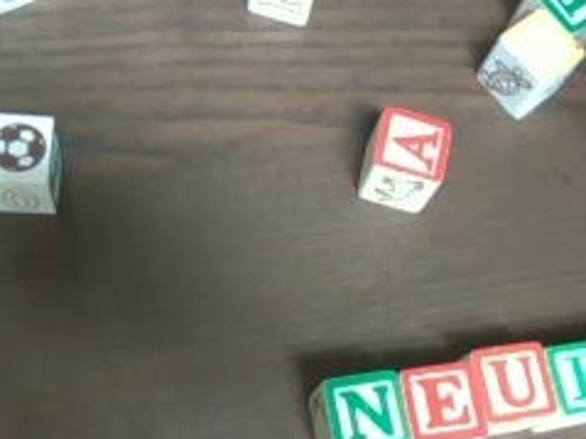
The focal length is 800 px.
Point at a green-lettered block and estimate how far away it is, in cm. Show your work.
Location: (359, 405)
Edges: (315, 426), (402, 410)
Apparent size = sqrt((402 - 315)**2 + (426 - 410)**2) = 88 px
Actual size ~ 3.3 cm
Depth = focal length * actual size / apparent size = 800 * 3.3 / 88 = 30.0 cm
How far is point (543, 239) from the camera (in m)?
0.361
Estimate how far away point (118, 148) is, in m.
0.348
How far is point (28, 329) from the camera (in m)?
0.320
